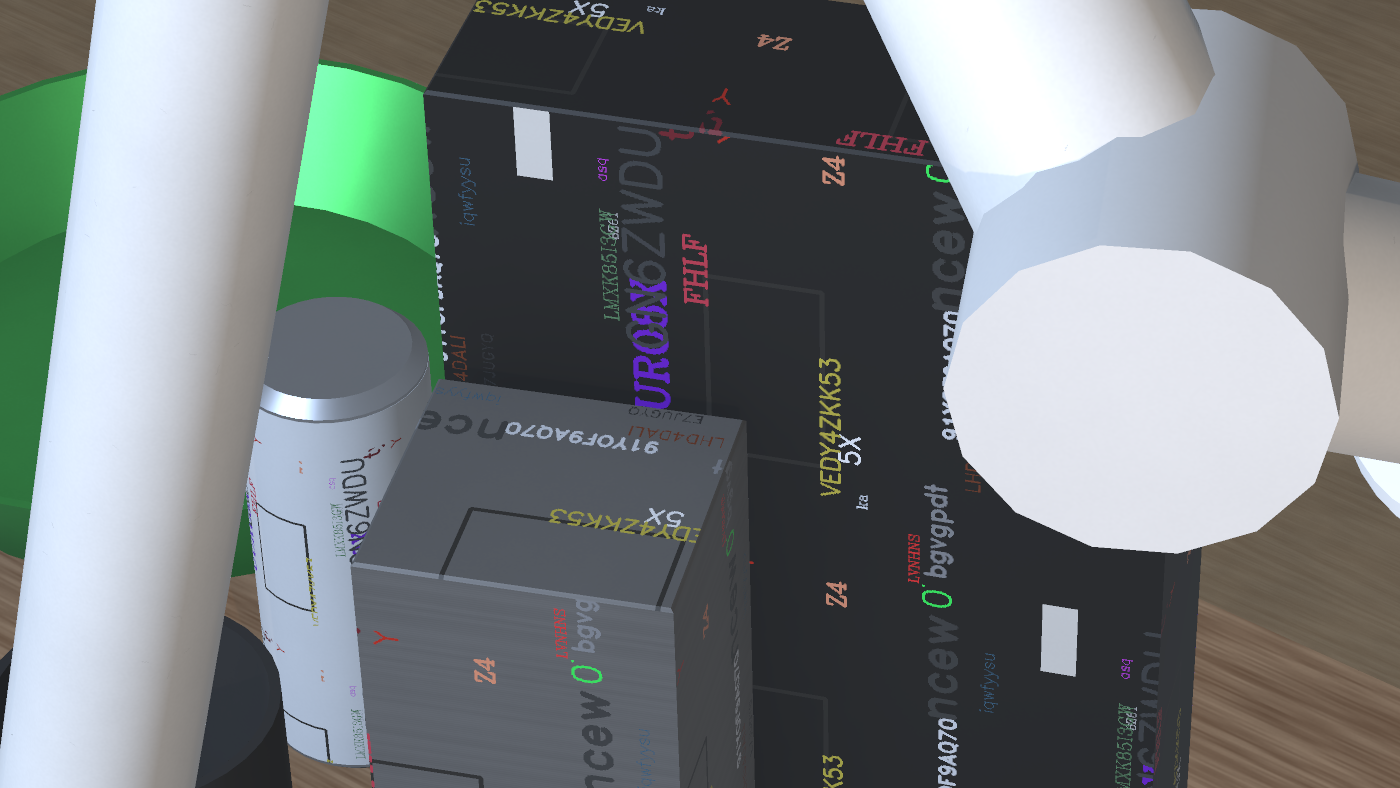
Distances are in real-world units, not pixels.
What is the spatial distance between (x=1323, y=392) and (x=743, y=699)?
466 mm

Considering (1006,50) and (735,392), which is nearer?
(1006,50)

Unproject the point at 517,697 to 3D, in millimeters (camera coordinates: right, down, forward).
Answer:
(-42, 70, 1024)

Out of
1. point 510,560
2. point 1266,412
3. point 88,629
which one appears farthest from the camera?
point 510,560

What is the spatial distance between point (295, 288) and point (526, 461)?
40.0 centimetres

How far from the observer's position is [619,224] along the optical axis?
3.395 feet

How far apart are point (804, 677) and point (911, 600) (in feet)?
0.137

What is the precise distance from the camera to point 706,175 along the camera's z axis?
101.9 cm

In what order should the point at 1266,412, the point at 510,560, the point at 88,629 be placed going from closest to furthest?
the point at 1266,412 → the point at 88,629 → the point at 510,560

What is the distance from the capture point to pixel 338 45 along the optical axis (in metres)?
2.905

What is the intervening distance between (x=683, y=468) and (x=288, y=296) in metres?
0.410

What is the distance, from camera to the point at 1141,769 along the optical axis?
109.6 cm

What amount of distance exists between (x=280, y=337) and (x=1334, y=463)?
1434mm

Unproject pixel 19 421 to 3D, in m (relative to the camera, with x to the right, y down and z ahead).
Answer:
(-0.212, 0.009, 1.374)

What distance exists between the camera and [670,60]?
1.034m

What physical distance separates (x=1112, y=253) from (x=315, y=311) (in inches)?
23.33

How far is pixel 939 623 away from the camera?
1.085 meters

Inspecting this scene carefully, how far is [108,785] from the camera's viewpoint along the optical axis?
3.181 ft

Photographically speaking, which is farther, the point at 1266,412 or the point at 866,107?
the point at 866,107

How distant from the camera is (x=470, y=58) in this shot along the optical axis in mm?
1037

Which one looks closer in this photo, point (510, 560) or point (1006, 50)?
point (1006, 50)

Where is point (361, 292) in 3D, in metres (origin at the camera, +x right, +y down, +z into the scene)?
(-0.109, -0.033, 1.422)

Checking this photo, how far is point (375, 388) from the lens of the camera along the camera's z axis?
46.17 inches
